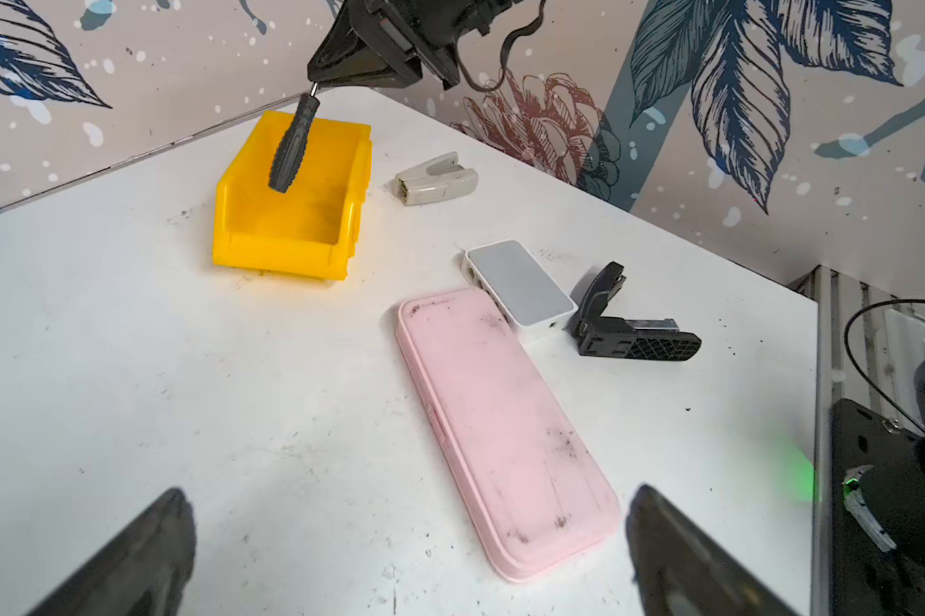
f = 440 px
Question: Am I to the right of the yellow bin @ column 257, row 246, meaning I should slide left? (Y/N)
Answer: Y

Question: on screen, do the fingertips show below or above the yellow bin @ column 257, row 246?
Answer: The fingertips appear below the yellow bin @ column 257, row 246 in the picture.

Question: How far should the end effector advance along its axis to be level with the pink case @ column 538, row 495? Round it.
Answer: 12cm from the fingertips.

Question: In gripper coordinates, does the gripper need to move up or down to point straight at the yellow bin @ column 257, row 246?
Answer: Shift down.

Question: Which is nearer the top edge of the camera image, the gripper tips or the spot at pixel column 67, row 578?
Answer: The gripper tips are nearer the top of the camera image than the spot at pixel column 67, row 578.

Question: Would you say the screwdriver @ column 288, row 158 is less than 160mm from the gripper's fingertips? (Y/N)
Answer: N

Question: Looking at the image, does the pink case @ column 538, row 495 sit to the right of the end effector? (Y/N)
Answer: Y

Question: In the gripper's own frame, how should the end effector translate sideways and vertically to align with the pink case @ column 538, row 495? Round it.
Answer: Move the gripper 9cm right and 17cm down.

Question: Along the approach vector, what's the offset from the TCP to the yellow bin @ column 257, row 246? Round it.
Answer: Something like 30cm.

